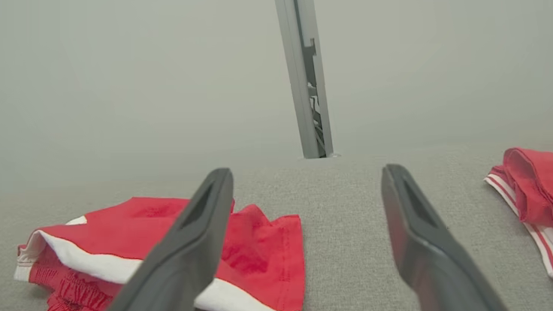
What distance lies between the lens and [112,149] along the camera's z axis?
92.8 centimetres

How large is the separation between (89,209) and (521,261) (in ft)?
1.60

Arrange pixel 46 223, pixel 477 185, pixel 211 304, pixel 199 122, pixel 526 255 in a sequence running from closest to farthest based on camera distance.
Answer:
pixel 211 304 < pixel 526 255 < pixel 477 185 < pixel 46 223 < pixel 199 122

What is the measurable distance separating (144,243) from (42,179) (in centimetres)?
85.1

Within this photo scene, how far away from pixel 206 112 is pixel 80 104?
0.30 metres

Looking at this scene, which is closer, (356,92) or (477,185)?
(477,185)

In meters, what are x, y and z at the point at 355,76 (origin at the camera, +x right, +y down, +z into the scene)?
(0.164, -0.163, 0.756)

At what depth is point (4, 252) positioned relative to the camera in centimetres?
44.5

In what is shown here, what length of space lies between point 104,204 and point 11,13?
596mm

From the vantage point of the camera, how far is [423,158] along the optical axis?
0.47 meters

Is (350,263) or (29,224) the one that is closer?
(350,263)

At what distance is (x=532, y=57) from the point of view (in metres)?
0.68

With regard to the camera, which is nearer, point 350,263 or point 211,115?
point 350,263

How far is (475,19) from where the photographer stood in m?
0.66

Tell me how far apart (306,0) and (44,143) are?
730 millimetres

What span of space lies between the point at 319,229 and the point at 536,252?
0.18 m

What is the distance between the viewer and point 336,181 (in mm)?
452

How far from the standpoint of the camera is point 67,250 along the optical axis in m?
0.29

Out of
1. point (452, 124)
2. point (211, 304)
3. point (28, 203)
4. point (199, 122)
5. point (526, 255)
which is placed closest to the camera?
point (211, 304)

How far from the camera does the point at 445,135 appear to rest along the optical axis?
0.77 meters

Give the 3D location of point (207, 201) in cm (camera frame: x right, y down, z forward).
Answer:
(-1.7, 1.1, 9.7)

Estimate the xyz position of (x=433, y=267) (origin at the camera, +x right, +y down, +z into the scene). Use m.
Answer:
(0.031, 0.022, 0.075)

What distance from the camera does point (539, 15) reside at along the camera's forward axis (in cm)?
63.9
